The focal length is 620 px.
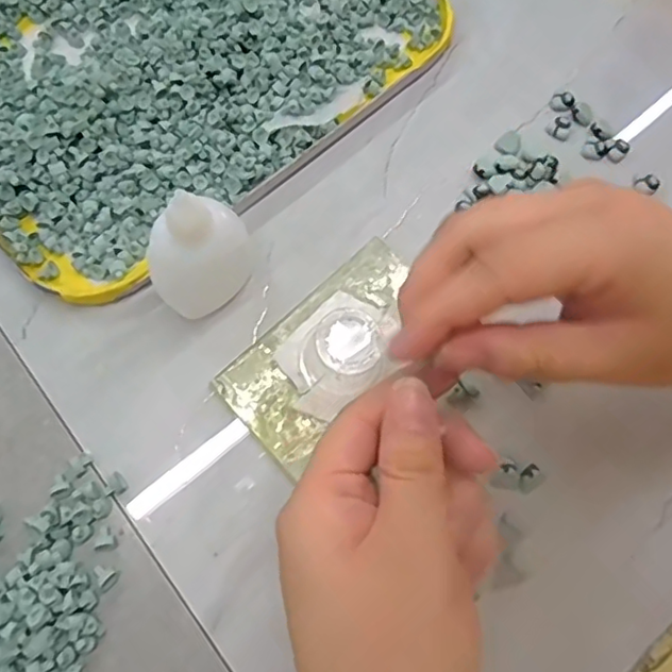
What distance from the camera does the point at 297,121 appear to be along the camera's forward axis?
0.307 meters

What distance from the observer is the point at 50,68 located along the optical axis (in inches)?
12.31

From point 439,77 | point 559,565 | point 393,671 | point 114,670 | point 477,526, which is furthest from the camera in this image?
point 439,77

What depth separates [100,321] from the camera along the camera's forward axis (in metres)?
0.287

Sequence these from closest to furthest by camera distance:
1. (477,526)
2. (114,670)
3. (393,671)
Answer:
(393,671)
(477,526)
(114,670)

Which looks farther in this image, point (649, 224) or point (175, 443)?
point (175, 443)

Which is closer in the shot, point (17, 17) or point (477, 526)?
point (477, 526)

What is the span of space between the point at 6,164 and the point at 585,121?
0.300 m

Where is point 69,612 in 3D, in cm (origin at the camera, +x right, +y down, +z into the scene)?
(-10.2, 10.5, 24.8)

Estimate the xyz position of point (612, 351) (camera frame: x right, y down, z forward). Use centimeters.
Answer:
(8.3, 0.4, 19.4)

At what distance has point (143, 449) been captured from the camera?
274mm

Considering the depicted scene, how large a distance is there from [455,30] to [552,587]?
0.958 feet

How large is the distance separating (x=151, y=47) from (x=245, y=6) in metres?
0.054

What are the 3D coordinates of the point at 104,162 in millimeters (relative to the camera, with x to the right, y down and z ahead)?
(-114, -86, 295)

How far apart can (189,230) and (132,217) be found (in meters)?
0.083

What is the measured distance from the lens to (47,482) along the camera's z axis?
0.868 ft

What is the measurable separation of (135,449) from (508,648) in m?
0.183

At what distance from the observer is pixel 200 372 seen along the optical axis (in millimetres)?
284

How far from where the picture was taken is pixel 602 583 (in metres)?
0.293

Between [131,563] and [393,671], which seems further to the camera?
[131,563]

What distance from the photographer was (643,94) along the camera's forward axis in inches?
13.49

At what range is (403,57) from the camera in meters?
0.332

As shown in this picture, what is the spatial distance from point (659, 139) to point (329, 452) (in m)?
0.260
